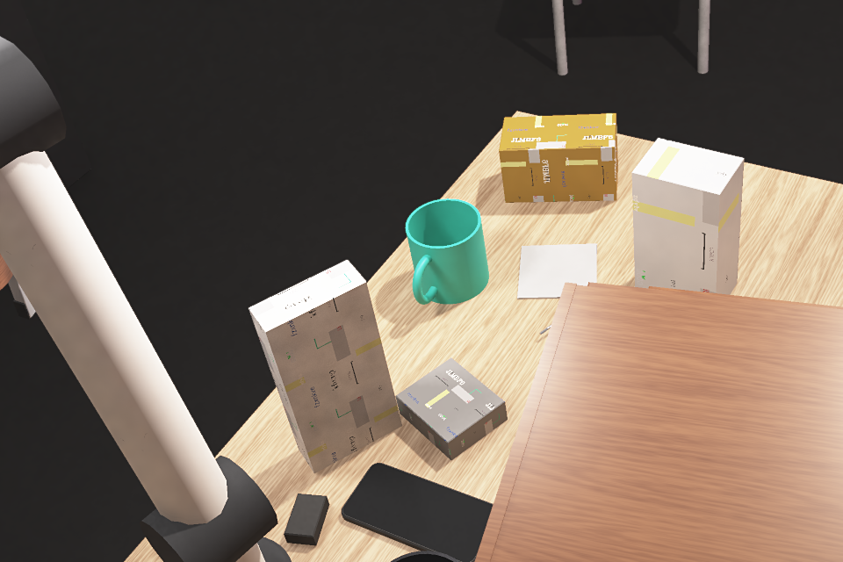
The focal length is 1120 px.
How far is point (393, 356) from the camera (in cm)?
121.3
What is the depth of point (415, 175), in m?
2.89
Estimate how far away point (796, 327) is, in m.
0.51
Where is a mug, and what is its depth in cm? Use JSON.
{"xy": [449, 263], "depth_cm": 121.7}
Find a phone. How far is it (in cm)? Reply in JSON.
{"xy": [418, 512], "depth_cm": 104.9}
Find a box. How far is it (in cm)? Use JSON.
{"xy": [451, 408], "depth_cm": 110.8}
